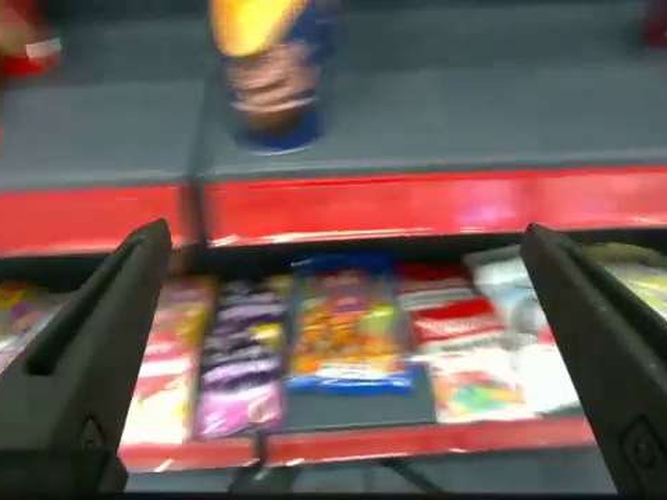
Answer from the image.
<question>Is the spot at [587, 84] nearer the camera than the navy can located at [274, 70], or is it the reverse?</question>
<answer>The navy can located at [274, 70] sits closer.</answer>
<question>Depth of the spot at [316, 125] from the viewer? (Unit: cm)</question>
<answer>I'd estimate 30.2 cm.</answer>
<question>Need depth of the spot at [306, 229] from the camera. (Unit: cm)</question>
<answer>About 29.2 cm from the camera.</answer>
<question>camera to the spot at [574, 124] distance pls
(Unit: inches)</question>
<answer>Around 13.0 in.</answer>
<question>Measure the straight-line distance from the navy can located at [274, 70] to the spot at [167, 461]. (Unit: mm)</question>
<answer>Approximately 527 mm.</answer>
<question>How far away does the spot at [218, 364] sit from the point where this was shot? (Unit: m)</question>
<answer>The spot at [218, 364] sits about 0.630 m away.</answer>
